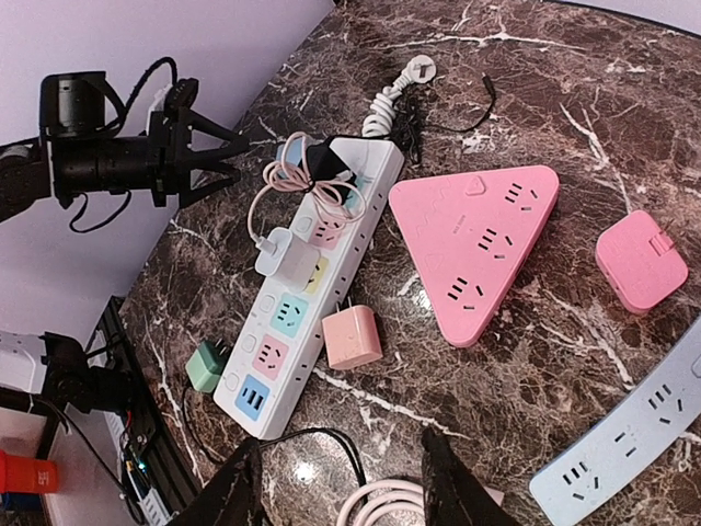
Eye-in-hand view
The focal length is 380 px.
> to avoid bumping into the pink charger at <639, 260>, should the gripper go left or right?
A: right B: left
B
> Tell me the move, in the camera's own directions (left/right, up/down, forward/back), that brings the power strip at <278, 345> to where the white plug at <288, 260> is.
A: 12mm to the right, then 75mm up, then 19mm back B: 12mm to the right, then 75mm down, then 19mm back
A
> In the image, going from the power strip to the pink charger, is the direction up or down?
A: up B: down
A
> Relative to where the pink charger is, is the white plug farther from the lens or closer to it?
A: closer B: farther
B
